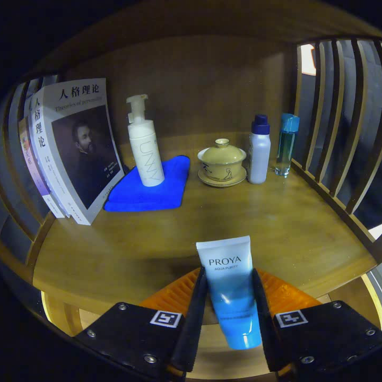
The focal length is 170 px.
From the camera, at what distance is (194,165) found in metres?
0.38

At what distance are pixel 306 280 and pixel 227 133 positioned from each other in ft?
1.14

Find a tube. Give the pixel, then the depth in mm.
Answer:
(229,286), 115 mm

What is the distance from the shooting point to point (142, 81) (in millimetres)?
280

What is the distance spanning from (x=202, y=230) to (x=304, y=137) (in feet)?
0.96

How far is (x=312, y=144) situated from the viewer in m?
0.25

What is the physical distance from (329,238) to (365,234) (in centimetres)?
5.8

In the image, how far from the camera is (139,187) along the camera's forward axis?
0.29m

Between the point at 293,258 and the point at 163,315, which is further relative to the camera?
the point at 293,258

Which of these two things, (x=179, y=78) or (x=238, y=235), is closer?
(x=238, y=235)

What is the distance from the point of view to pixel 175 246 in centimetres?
20.2

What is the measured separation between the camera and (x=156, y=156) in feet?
0.98

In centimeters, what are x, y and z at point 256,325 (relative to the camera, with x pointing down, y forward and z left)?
(12.9, 9.4, -4.6)

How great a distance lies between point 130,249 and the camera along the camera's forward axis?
0.675 feet

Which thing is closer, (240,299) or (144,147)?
(240,299)

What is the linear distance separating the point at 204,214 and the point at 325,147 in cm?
23.1

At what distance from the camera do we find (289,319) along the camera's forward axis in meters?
0.05

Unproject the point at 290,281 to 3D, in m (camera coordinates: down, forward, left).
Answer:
(0.107, 0.132, -0.097)
